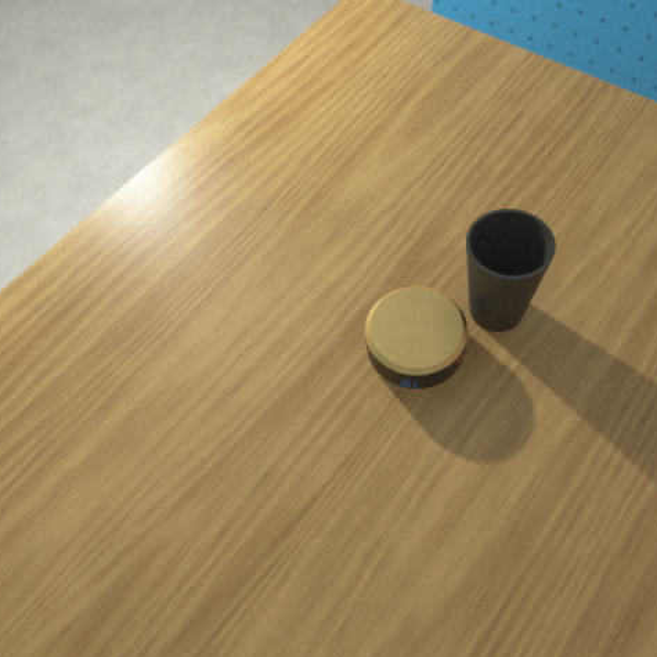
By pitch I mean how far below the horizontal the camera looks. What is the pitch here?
About 59 deg
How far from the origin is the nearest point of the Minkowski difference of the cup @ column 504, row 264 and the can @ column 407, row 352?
About 0.012 m
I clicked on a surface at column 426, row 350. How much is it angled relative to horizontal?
About 0 deg
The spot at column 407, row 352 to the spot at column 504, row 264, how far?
About 0.120 m
